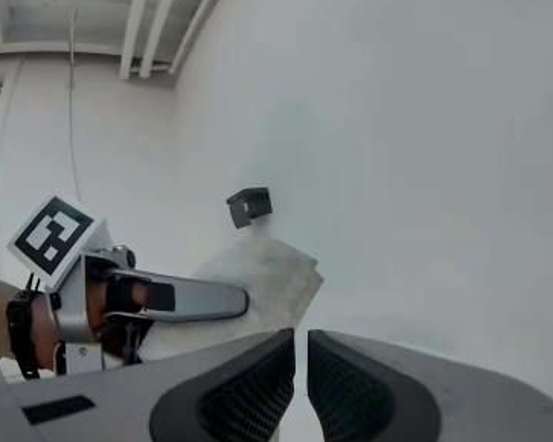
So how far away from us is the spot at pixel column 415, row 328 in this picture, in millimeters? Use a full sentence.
Measured from the camera, the spot at pixel column 415, row 328 is 490 mm away.
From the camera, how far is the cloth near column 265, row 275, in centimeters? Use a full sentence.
The range from the camera to the cloth near column 265, row 275 is 20.3 cm.
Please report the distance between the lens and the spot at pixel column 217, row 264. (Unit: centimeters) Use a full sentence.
The spot at pixel column 217, row 264 has a depth from the camera of 21.6 cm.
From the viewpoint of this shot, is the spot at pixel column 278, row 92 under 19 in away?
no
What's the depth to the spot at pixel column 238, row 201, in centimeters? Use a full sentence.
The estimated depth of the spot at pixel column 238, row 201 from the camera is 93.3 cm.
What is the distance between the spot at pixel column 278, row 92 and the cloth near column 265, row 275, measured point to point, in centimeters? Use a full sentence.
Between the spot at pixel column 278, row 92 and the cloth near column 265, row 275, the distance is 83.7 cm.
